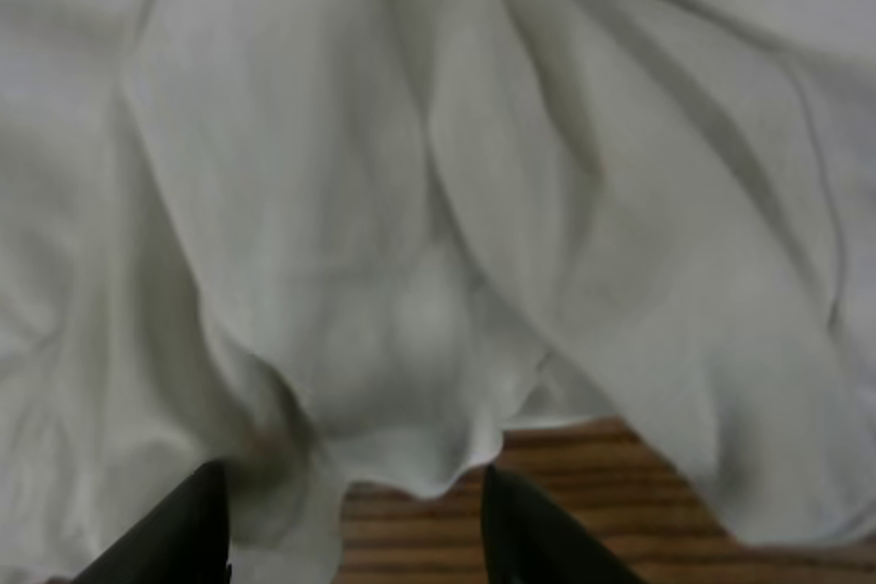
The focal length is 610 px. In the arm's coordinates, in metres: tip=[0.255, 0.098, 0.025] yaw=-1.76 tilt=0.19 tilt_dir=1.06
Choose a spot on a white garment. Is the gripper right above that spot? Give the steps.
White garment: at (306, 204)
Going straight down, the gripper lands at: (392, 405)
Error right in the image ≈ -0.015 m
Error up in the image ≈ 0.039 m
Image right, in the arm's axes = (cos(yaw), sin(yaw)) = (cos(-1.76), sin(-1.76)) = (-0.188, -0.982)
Image up, in the arm's axes = (-sin(yaw), cos(yaw)) = (0.982, -0.188)
Move = error right × image right + error up × image up = -0.015 × (-0.188, -0.982) + 0.039 × (0.982, -0.188) = (0.041, 0.007) m
Target = tip + move = (0.255, 0.098) + (0.041, 0.007) = (0.296, 0.105) m
Length of the move = √(0.041² + 0.007²) = 0.042 m
Lined up (within 0.02 m)? 0.042 ≥ 0.02, so no
